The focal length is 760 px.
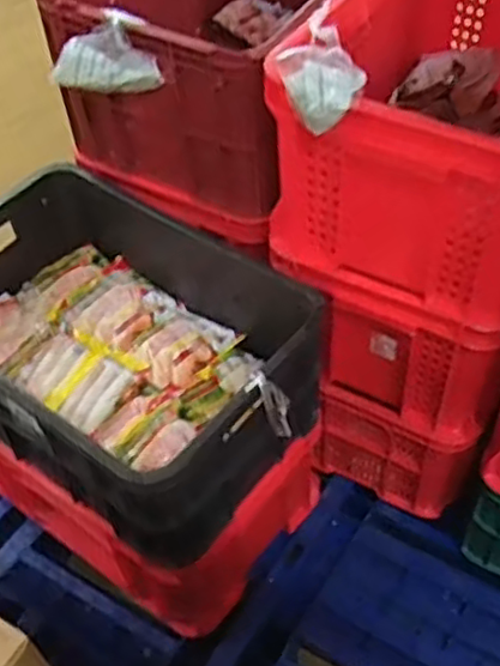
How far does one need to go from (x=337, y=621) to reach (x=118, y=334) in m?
0.57

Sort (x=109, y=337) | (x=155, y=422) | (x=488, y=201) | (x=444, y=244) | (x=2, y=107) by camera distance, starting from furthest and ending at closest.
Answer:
(x=2, y=107)
(x=109, y=337)
(x=155, y=422)
(x=444, y=244)
(x=488, y=201)

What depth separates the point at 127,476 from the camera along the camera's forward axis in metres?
0.85

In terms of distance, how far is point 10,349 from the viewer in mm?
1133

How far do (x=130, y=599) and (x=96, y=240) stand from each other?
605 mm

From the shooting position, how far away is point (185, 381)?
1084mm

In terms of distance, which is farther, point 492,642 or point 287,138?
point 492,642

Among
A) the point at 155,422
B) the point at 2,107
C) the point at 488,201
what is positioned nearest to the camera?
the point at 488,201

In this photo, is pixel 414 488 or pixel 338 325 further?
pixel 414 488

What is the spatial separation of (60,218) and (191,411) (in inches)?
16.99

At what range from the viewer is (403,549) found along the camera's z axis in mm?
1262

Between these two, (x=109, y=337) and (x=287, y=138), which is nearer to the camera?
(x=287, y=138)

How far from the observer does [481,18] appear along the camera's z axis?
1163mm

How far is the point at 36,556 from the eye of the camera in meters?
1.29

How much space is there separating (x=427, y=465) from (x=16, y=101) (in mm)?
1750

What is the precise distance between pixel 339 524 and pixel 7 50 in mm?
1963

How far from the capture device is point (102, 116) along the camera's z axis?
3.614 feet

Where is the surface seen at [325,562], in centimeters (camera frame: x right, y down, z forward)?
(12.5, 38.1, 122.6)

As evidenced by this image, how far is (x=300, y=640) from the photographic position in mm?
1179

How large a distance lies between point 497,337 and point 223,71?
0.45 meters

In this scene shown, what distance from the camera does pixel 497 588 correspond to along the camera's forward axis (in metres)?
1.21

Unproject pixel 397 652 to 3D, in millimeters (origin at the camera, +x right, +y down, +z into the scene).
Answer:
(232, 504, 1144)

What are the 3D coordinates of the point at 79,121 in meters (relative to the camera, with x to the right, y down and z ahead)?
(-0.242, -0.299, 1.137)
